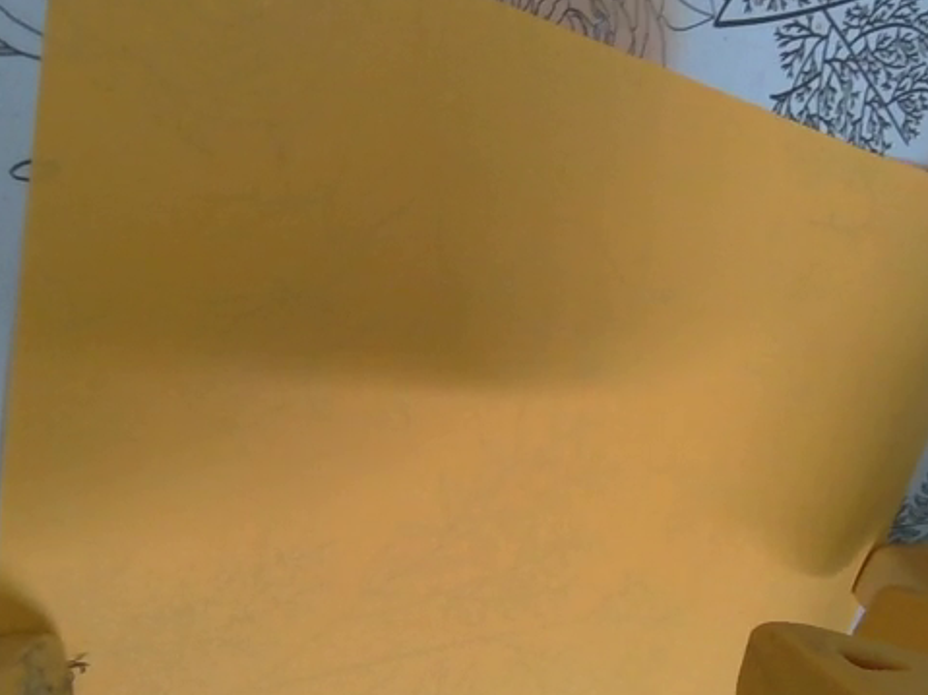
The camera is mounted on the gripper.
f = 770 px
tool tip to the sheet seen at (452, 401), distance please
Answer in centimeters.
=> 3.7
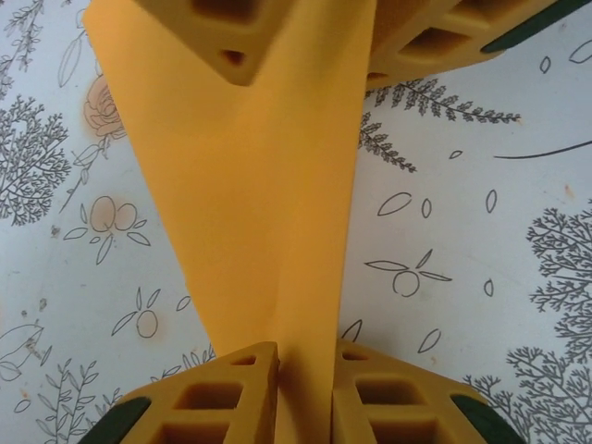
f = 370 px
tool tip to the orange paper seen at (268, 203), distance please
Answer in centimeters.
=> 4.1
